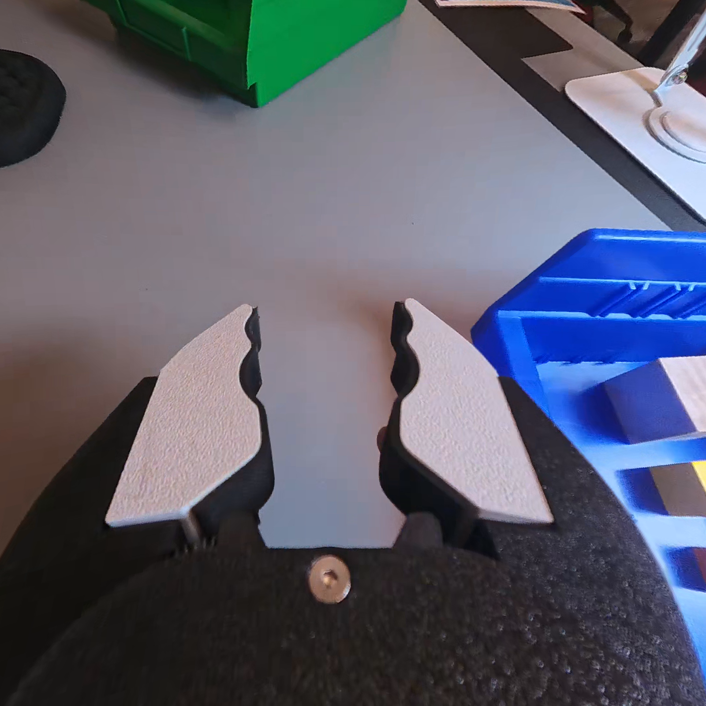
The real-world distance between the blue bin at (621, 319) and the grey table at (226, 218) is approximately 9.8 in.
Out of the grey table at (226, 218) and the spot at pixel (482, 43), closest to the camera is the grey table at (226, 218).
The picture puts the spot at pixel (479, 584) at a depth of 2.1 in.
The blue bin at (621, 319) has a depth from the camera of 7.7 in.
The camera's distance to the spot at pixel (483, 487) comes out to 2.7 in.
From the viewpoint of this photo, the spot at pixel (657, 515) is 8.2 in away.
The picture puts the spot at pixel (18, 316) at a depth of 7.6 in.
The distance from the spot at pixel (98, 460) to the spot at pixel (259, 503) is 1.3 in.
